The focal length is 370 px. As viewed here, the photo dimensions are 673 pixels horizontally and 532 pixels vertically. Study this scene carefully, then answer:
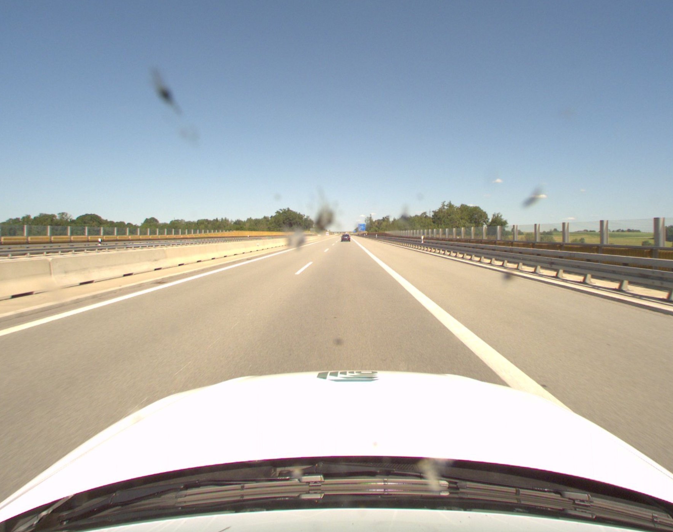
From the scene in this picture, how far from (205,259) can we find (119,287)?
8879 mm

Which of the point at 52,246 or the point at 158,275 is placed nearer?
the point at 158,275

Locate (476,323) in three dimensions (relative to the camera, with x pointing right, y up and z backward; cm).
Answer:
(231, -92, -620)

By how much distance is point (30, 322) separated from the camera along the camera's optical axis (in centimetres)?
683

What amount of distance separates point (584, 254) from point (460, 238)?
15.0 m

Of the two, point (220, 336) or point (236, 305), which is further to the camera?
point (236, 305)

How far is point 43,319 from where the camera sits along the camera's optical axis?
7087 millimetres

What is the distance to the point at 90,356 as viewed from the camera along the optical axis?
487cm

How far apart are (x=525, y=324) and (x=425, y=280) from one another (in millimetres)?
5596

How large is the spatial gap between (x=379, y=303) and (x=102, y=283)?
26.5 feet

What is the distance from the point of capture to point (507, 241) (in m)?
17.9

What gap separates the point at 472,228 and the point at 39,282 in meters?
21.2

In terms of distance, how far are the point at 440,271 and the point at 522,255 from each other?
292 cm

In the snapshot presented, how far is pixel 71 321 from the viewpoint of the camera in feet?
22.9

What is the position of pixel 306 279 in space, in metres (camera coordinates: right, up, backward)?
(-1.00, -0.40, -12.59)

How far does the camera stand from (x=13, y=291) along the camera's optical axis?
8.42 m

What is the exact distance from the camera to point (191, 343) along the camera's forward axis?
534 centimetres

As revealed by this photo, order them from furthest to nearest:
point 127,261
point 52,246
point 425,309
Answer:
1. point 52,246
2. point 127,261
3. point 425,309

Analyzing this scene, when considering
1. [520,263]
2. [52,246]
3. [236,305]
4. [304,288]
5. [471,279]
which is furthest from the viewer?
[52,246]

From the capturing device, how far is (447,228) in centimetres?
2903

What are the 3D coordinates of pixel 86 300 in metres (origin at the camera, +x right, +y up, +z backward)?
(-5.96, -0.77, -9.07)

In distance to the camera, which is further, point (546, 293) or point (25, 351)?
point (546, 293)

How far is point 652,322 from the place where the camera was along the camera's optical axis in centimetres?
600
